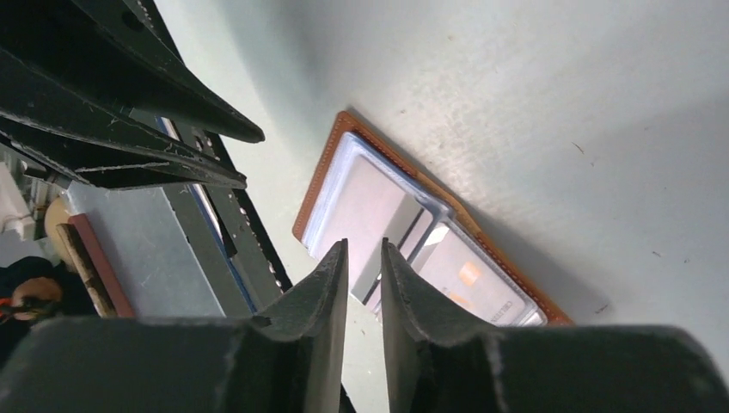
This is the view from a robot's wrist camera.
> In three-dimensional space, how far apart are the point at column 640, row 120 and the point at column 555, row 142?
2.8 centimetres
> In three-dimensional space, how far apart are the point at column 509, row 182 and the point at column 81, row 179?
21.2 centimetres
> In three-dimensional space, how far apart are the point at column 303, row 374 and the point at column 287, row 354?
0.8 centimetres
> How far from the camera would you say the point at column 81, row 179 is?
18.9 centimetres
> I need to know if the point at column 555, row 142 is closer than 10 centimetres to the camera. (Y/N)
N
